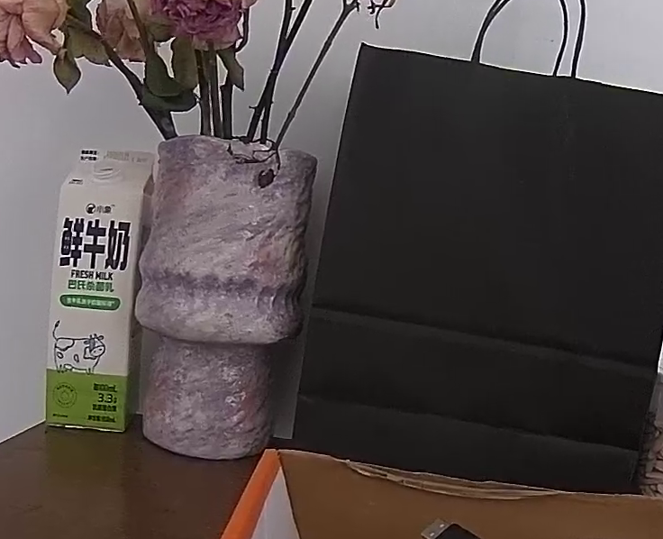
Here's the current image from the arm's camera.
Depth check: which is nearer the camera, the surface at (x=412, y=265) or the surface at (x=21, y=229)?
Answer:
The surface at (x=412, y=265).
Work out how far the surface at (x=472, y=439) is from the camera's viewpoint. [cm]
Answer:
About 46 centimeters.
How far is the surface at (x=405, y=254) from where the picture was taken in cm?
Answer:
Somewhere near 48 centimeters.
What's the 3D distance the surface at (x=412, y=265) to the surface at (x=472, y=439) in cm?
Answer:
Straight line: 13 centimeters.
The surface at (x=615, y=150) closer than 24 centimeters to the lens?
Answer:
No.
